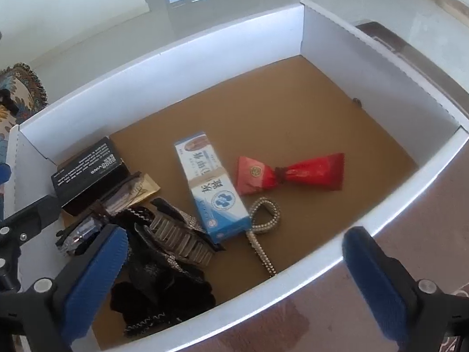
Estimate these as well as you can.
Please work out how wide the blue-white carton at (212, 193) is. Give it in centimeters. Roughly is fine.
4
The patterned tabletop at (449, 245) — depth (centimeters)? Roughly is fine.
24
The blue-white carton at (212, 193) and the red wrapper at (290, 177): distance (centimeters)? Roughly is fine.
9
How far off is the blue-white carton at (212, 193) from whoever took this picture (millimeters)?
281
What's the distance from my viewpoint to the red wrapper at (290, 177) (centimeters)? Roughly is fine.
31
